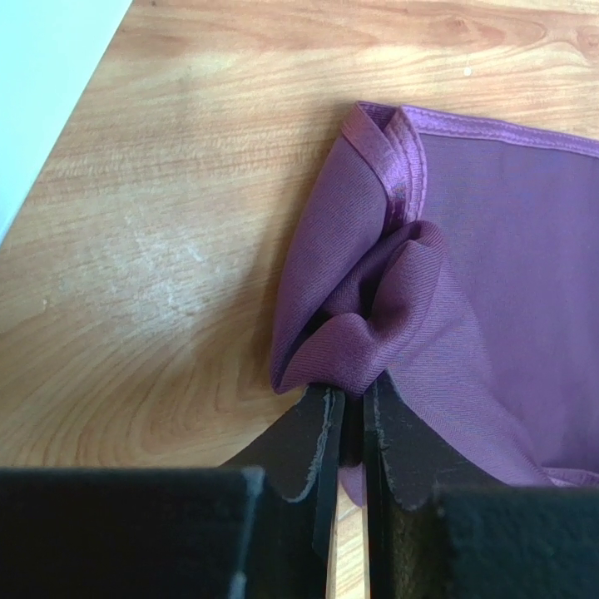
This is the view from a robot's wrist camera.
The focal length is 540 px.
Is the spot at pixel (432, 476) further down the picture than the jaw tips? yes
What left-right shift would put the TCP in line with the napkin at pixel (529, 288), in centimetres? 7.1 centimetres to the right
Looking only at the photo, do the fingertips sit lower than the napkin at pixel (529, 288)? yes
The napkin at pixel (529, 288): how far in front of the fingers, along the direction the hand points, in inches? 2.6 inches
